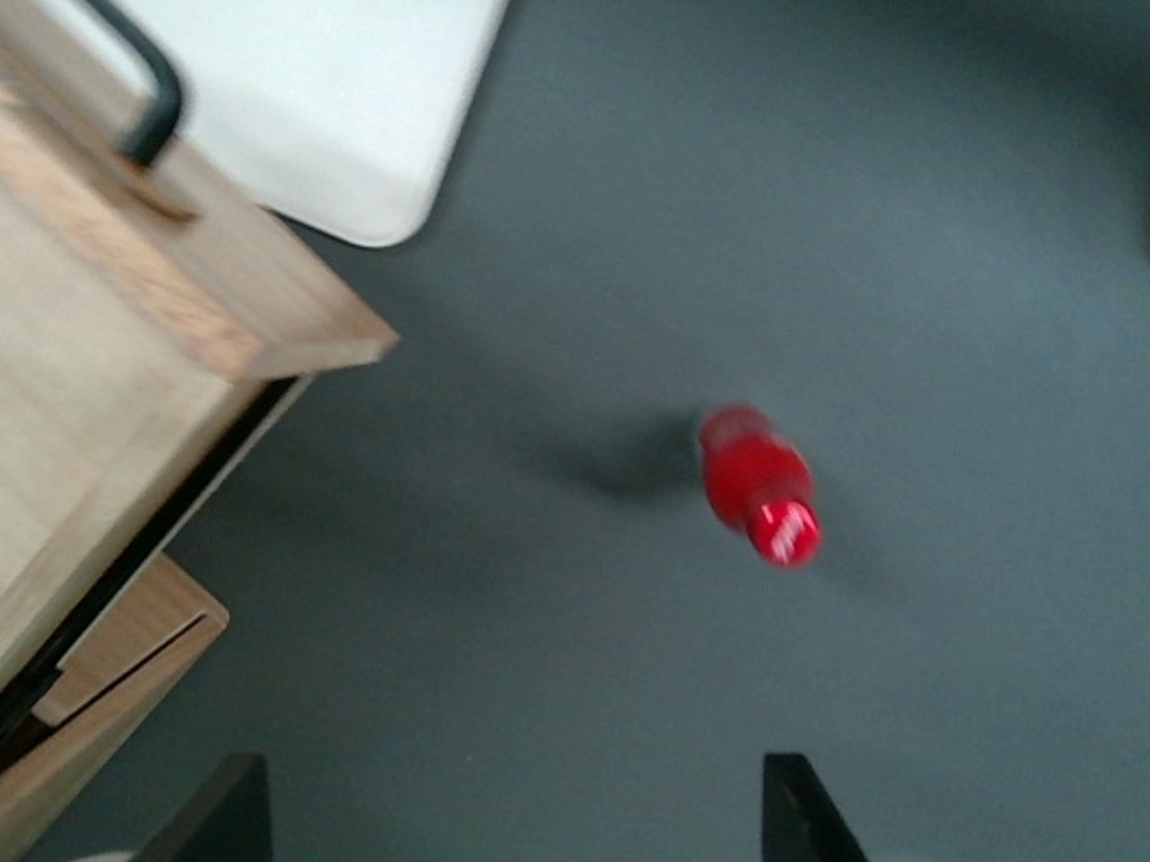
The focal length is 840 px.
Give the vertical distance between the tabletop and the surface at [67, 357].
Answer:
194 mm.
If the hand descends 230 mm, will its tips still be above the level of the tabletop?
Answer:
Yes.
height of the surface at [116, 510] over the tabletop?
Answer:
280 mm.
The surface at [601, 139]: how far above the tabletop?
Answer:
0 mm.
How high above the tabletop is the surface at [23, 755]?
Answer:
200 mm.
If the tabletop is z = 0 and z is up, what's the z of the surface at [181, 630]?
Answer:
54 mm.
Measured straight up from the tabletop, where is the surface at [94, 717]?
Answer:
153 mm.
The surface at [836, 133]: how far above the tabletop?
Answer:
0 mm.
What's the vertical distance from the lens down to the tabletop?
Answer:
524 mm.
